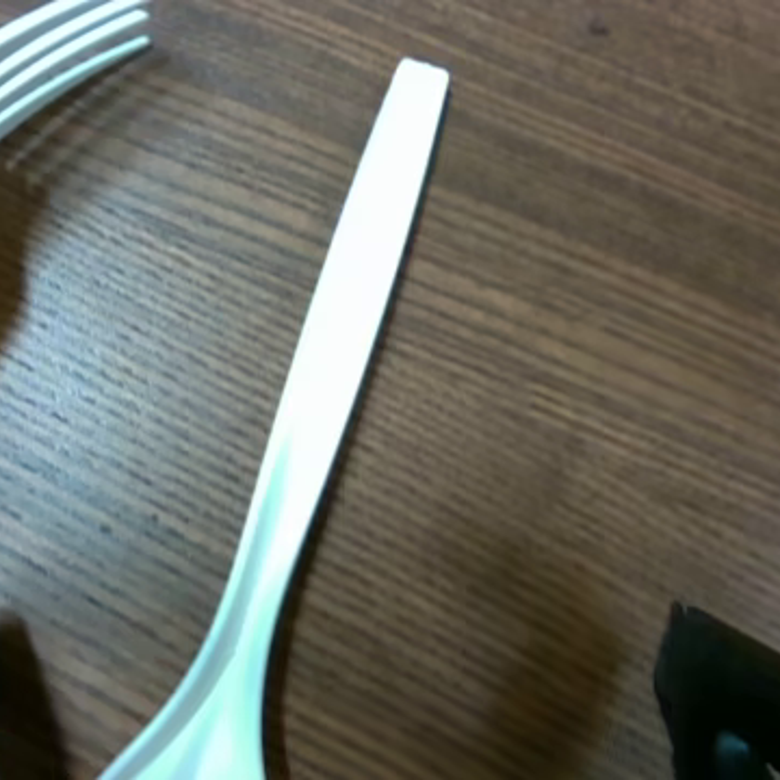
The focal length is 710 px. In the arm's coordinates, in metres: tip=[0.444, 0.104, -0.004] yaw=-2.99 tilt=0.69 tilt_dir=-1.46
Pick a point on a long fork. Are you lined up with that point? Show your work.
Long fork: at (20, 66)
Where the gripper would land, going straight down: (318, 631)
Offset right in the image ≈ -0.052 m
Offset up in the image ≈ 0.090 m
Image right, in the arm's axes = (cos(yaw), sin(yaw)) = (cos(-2.99), sin(-2.99)) = (-0.989, -0.151)
Image up, in the arm's axes = (-sin(yaw), cos(yaw)) = (0.151, -0.989)
Move = offset right · image right + offset up · image up = -0.052 · (-0.989, -0.151) + 0.090 · (0.151, -0.989) = (0.065, -0.081) m
Goal = tip + move = (0.444, 0.104) + (0.065, -0.081) = (0.509, 0.023) m
Distance to move = √(0.065² + (-0.081)²) = 0.104 m
Lined up (within 0.02 m)? 0.104 ≥ 0.02, so no
